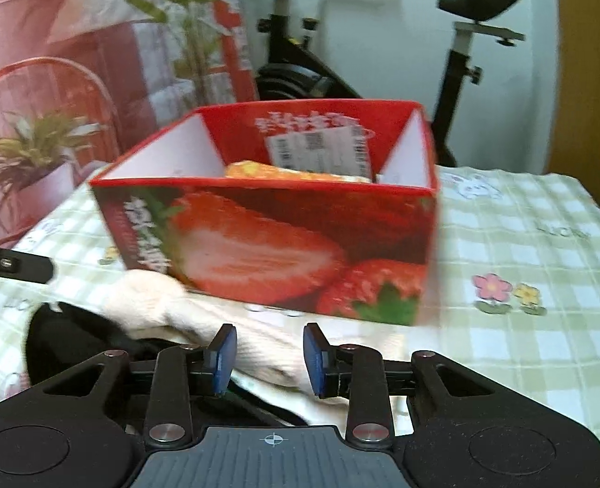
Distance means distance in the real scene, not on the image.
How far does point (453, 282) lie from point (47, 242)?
0.576m

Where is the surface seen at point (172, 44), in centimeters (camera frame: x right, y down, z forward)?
(-32.2, -52.5, 74.8)

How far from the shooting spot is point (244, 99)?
1.035m

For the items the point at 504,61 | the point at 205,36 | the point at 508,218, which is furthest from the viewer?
the point at 504,61

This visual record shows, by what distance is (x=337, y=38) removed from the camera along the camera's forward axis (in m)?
1.181

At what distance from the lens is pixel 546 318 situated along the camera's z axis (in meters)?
0.255

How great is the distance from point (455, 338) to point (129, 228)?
31.2cm

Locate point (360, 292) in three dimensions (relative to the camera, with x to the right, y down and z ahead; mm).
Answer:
(48, 38, 270)

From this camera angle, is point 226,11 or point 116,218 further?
point 226,11

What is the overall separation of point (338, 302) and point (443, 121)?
0.856m

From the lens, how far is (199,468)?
4.6cm

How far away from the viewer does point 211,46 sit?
857mm

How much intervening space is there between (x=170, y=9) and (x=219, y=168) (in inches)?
22.96

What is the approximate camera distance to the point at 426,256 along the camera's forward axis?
0.232m

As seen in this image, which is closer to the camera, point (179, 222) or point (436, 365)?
point (436, 365)

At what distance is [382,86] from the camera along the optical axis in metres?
1.210

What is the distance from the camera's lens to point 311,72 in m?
1.052

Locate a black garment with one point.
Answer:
(68,338)
